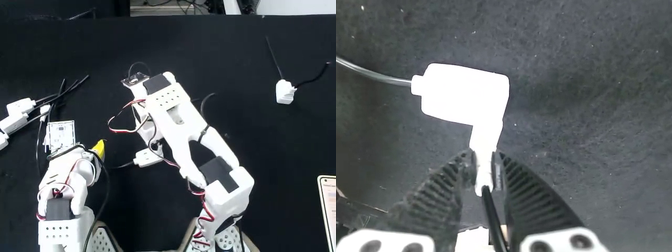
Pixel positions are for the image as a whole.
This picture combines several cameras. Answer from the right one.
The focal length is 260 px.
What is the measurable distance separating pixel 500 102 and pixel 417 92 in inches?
2.02

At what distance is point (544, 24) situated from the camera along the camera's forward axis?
13.3cm

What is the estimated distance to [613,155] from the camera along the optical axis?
188mm

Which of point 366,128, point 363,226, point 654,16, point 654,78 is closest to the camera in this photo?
point 654,16

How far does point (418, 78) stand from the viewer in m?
0.151

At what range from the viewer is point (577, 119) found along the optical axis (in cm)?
17.0

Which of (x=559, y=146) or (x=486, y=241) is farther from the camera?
(x=486, y=241)

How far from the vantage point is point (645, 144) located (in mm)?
180

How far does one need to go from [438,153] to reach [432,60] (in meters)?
0.076

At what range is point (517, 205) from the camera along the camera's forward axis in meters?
0.094

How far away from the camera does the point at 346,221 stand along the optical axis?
0.262 meters

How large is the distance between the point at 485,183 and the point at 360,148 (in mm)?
122

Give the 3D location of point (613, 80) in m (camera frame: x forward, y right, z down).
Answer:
(0.151, 0.064, -0.027)

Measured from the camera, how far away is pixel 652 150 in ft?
0.602

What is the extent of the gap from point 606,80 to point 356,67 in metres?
0.149

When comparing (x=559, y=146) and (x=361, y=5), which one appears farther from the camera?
(x=559, y=146)

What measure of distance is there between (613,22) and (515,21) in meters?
0.049

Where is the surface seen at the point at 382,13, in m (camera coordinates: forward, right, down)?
(0.133, -0.064, -0.059)

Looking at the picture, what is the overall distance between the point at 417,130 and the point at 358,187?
97 mm

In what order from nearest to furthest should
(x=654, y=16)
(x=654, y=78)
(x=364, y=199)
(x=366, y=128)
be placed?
(x=654, y=16) → (x=654, y=78) → (x=366, y=128) → (x=364, y=199)

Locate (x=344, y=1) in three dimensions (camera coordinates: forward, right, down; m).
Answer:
(0.130, -0.082, -0.064)

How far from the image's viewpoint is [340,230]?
0.909ft

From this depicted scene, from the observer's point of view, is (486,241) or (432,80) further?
(486,241)
